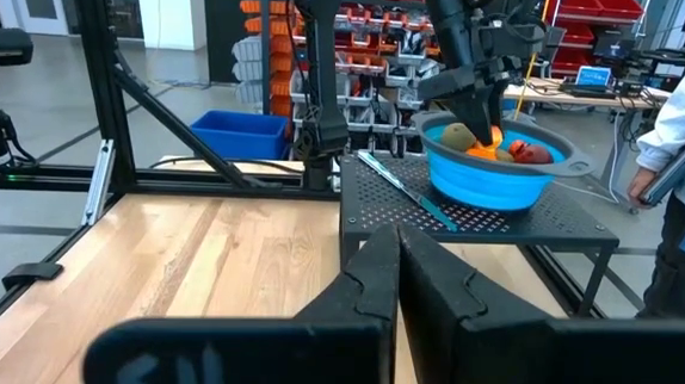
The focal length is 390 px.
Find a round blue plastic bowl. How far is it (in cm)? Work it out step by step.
Position in the image: (495, 186)
Edge pixels: (428, 156), (581, 175)
Span in pixels = √((581 - 428)² + (175 - 156)²) = 154 px
Actual span ≈ 16.8 cm
Depth = focal length × actual span / span in pixels = 390 × 16.8 / 154 = 42.5 cm
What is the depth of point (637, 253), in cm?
218.8
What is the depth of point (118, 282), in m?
0.514
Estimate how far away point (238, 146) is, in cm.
232.0
